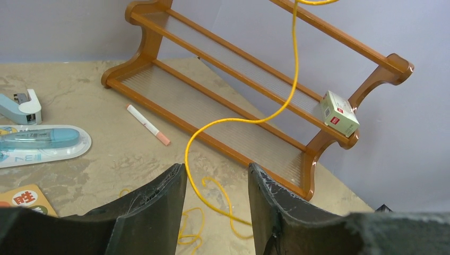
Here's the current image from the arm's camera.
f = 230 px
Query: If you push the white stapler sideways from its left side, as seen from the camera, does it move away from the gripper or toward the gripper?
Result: toward the gripper
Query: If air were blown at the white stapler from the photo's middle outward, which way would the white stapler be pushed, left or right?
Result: left
